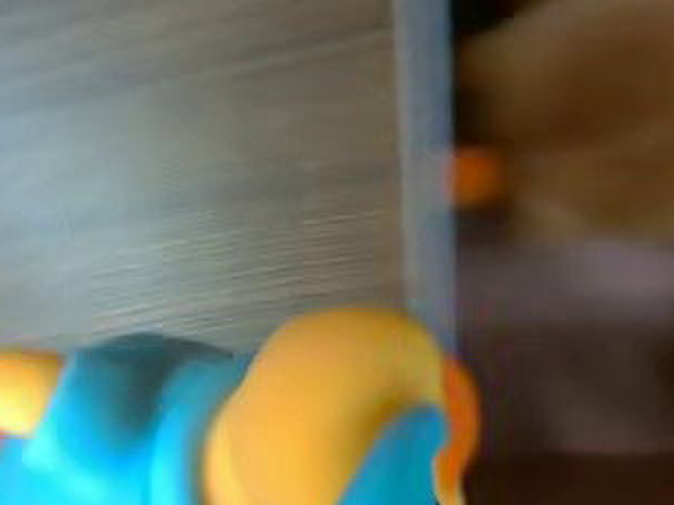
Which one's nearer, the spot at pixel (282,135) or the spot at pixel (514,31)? The spot at pixel (514,31).
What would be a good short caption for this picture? Blurry wrist-camera view of a wood-grain surface
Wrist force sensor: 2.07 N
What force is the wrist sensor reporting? The wrist sensor is reporting 2.07 N.
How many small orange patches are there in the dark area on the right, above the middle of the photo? There is one small orange patch there.
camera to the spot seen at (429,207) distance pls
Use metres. 0.202 m.
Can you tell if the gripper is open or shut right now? I can't tell for sure, because the view is too blurry and the bottom edge cuts off what may be the gripper.
